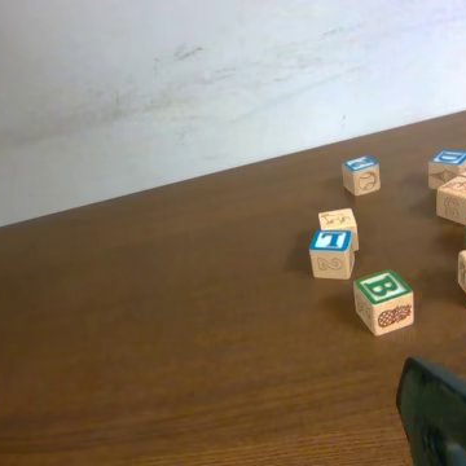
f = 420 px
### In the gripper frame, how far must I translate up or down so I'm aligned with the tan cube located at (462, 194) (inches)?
Down by 2.2 in.

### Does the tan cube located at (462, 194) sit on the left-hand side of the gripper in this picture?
No.

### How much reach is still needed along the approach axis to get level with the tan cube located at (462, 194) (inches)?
About 10.6 in.

